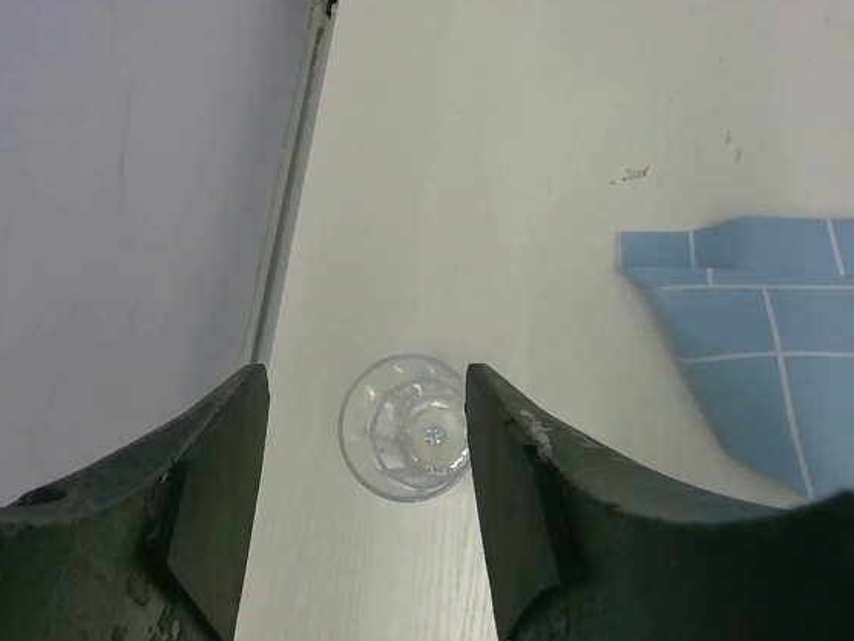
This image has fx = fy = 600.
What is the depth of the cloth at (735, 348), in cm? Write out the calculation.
Physical size: about 15.6 cm
Endpoints: (735, 220), (735, 456)
Size in the image = 456 - 220 = 236 px
Distance from the camera = focal length * physical size / size in the image = 600 * 15.6 / 236 = 39.7 cm
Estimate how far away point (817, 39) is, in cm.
42.1
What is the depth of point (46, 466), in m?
0.353
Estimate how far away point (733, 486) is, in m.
0.357
